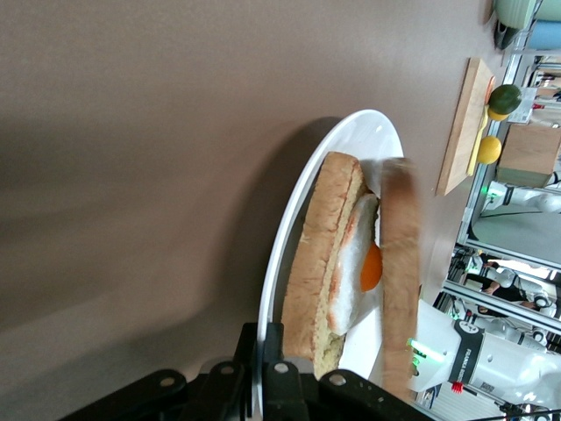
Between the surface at (86,167) and the surface at (179,320), the object deeper in the scene is the surface at (179,320).
The depth of the surface at (331,145) is seventeen centimetres.
From the viewpoint, the surface at (378,166) is farther than the surface at (68,66) by approximately fourteen centimetres.
In this image, the depth of the surface at (180,65) is roughly twelve centimetres.
In the real scene, the surface at (378,166) and the surface at (68,66) are separated by eighteen centimetres, point to point.
